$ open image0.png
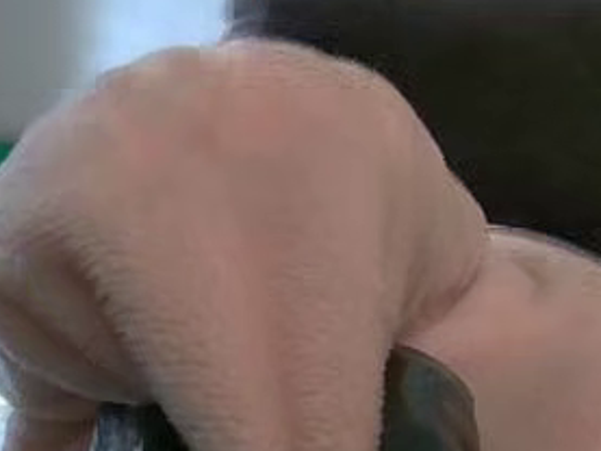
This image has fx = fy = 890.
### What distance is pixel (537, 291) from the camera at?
about 4.7 in

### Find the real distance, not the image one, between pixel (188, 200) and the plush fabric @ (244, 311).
about 0.4 in

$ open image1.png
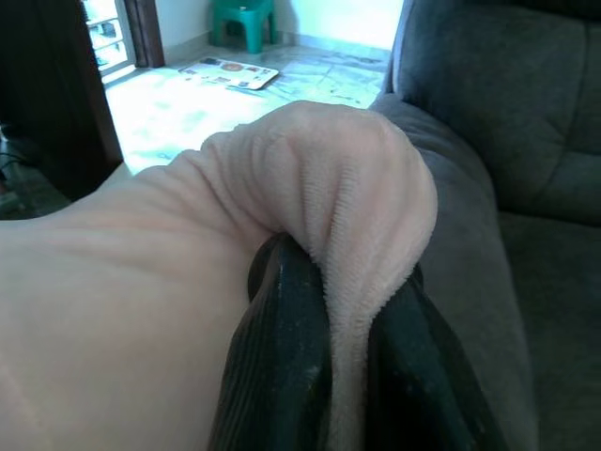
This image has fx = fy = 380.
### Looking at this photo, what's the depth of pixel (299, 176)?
about 3.0 in

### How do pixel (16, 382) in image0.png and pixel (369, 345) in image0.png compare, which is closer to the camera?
pixel (369, 345) in image0.png

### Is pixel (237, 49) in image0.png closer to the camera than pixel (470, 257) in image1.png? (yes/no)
yes

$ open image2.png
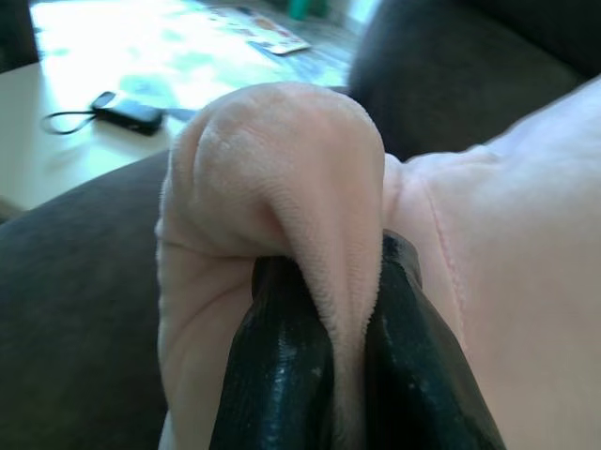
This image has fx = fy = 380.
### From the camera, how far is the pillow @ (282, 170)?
about 2.4 in

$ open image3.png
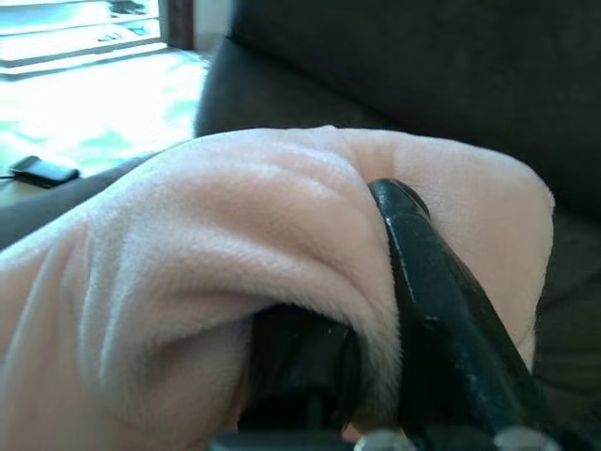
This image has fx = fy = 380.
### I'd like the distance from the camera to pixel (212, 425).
about 2.4 in

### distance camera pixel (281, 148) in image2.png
about 2.5 in

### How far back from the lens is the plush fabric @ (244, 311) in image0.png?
about 2.6 in

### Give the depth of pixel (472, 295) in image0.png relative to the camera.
about 4.5 in

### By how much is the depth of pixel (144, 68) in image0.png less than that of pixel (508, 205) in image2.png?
1.1 in

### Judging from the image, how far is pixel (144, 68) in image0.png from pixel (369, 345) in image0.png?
about 1.4 in

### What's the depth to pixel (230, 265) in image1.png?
about 4.3 in

